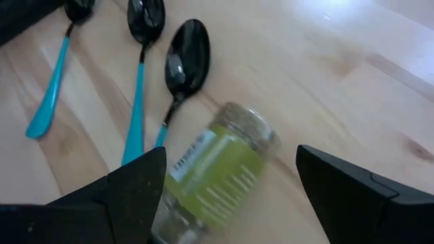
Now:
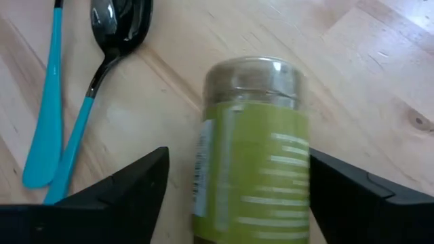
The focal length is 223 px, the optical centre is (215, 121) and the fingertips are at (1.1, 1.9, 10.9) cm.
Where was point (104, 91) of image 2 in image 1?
[172, 123]
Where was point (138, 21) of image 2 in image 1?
[200, 76]
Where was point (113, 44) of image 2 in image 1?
[179, 89]
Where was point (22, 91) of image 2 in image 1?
[115, 122]
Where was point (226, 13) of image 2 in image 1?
[263, 66]
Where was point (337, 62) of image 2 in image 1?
[351, 103]
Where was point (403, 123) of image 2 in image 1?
[405, 152]
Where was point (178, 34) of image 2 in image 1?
[226, 82]
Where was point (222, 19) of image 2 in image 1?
[260, 71]
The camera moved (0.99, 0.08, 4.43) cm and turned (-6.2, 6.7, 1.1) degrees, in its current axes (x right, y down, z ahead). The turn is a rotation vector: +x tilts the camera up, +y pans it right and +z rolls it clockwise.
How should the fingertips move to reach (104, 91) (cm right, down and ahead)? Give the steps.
Match in image 1: (172, 123)
Lens distortion: small
Without the rotation = (172, 123) rotated by (6.2, -6.7, -1.1) degrees = (144, 100)
Parallax in x = 144 - 104 = 40 px
Pixels from centre = 144 - 215 = -71 px
Depth = (focal length * move right - pixels from centre * move ahead) / parallax = (223 * 0.99 - (-71) * 4.43) / 40 = (220.77 - (-314.53)) / 40 = 535.3 / 40 = 13.4 cm
Right of the camera = (x - centre x) * depth / focal length = (104 - 215) * 13.4 / 223 = -6.7 cm
Down from the camera = (y - centre y) * depth / focal length = (91 - 121) * 13.4 / 223 = -1.8 cm
Offset = (right, down, depth) - fingertips = (-6.7, -1.8, 13.4) - (1.1, 1.9, 10.9) = (-7.8, -3.7, 2.5) cm
Would the fingertips close on that exact spot? no
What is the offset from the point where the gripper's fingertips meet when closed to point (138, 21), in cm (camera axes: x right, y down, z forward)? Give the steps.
Match in image 1: (200, 76)
Lens distortion: small
Without the rotation = (200, 76) rotated by (6.2, -6.7, -1.1) degrees = (171, 50)
Parallax in x = 171 - 138 = 33 px
Pixels from centre = 171 - 215 = -44 px
Depth = (focal length * move right - pixels from centre * move ahead) / parallax = (223 * 0.99 - (-44) * 4.43) / 33 = (220.77 - (-194.92)) / 33 = 415.69 / 33 = 12.6 cm
Right of the camera = (x - centre x) * depth / focal length = (138 - 215) * 12.6 / 223 = -4.4 cm
Down from the camera = (y - centre y) * depth / focal length = (21 - 121) * 12.6 / 223 = -5.7 cm
Offset = (right, down, depth) - fingertips = (-4.4, -5.7, 12.6) - (1.1, 1.9, 10.9) = (-5.5, -7.6, 1.7) cm
Would the fingertips close on that exact spot? no
